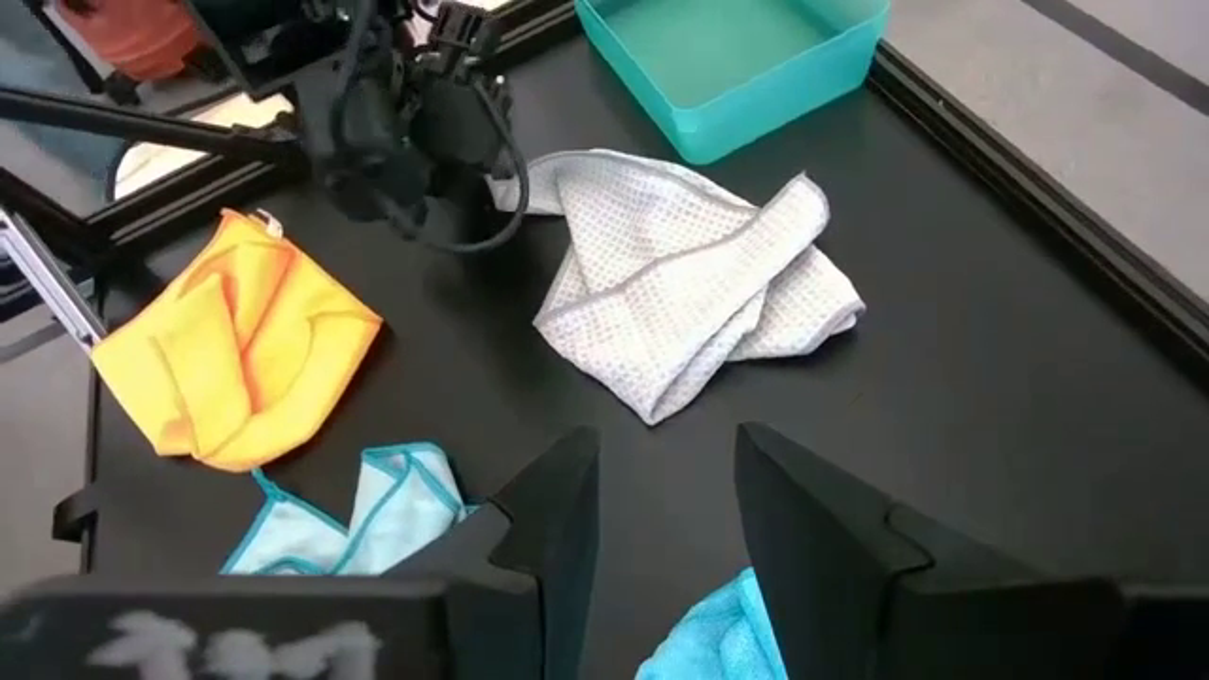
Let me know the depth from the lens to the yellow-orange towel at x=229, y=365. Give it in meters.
0.473

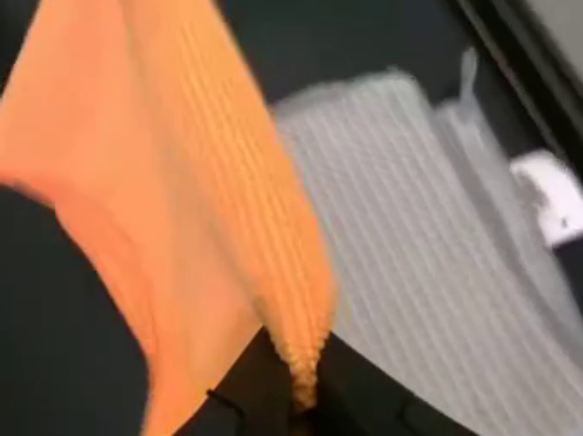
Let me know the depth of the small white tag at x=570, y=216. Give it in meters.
0.276

